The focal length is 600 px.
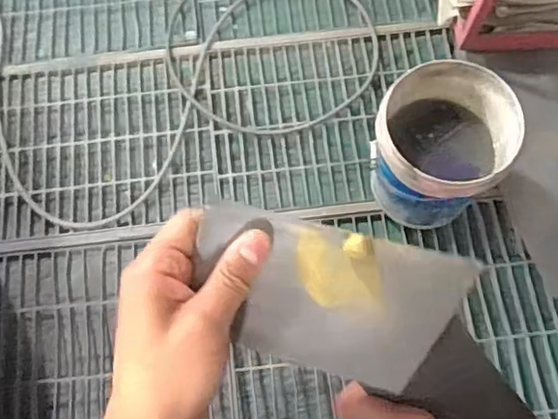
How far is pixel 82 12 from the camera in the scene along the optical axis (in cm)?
191.4

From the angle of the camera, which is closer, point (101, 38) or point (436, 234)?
point (436, 234)

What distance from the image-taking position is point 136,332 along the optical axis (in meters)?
0.289

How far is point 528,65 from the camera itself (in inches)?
64.76

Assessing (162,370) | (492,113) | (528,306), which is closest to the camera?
(162,370)

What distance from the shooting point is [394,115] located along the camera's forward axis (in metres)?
1.374

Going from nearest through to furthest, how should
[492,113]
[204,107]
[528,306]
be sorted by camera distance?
[492,113] → [528,306] → [204,107]

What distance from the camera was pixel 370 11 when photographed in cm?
182.0

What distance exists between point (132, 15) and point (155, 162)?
1.694 feet

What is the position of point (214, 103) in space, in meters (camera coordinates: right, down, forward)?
(-0.190, -0.312, 1.759)

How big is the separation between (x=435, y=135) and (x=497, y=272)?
41.1 centimetres

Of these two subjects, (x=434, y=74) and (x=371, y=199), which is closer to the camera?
(x=434, y=74)

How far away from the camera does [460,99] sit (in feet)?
4.672

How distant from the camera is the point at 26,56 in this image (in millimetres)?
1875

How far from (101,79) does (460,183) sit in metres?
1.136

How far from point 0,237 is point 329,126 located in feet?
3.215

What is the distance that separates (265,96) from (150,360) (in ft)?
5.038

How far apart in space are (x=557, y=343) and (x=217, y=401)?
87.5cm

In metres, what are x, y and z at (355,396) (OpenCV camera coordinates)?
(0.045, 0.109, 0.347)

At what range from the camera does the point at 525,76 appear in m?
1.645

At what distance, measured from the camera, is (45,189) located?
5.582 feet

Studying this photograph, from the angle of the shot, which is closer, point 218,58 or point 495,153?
point 495,153

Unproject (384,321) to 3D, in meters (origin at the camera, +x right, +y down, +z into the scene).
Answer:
(0.054, 0.057, 0.305)
